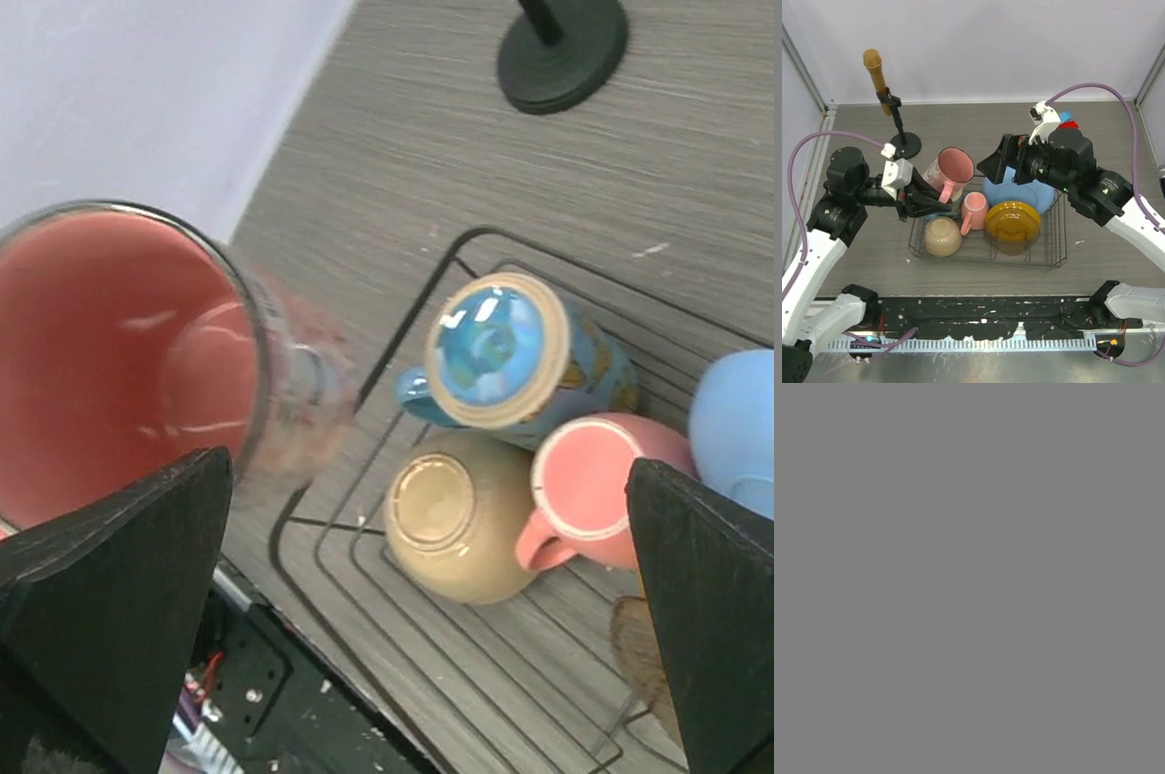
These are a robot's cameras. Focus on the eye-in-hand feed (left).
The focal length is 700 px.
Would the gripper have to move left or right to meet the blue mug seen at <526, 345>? right
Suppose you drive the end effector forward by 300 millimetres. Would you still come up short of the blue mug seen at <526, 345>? no
